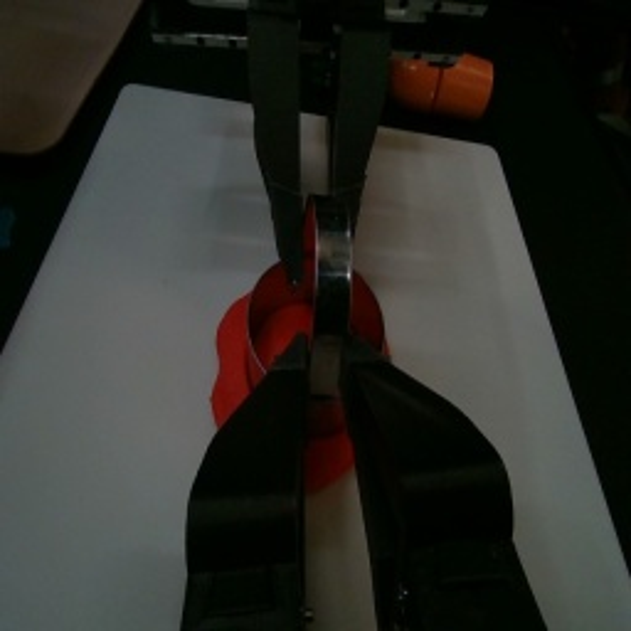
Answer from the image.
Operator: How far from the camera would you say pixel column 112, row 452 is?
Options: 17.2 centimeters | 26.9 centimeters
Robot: 17.2 centimeters
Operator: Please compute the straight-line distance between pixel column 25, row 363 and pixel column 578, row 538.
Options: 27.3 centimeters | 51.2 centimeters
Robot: 27.3 centimeters
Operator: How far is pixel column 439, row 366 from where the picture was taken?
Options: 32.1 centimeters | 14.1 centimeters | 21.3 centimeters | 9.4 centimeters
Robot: 21.3 centimeters
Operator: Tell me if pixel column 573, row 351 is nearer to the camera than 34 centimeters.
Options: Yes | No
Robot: Yes
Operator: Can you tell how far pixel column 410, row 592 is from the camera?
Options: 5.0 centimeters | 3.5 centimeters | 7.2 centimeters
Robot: 7.2 centimeters
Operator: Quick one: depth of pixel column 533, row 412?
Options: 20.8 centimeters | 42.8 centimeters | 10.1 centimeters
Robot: 20.8 centimeters
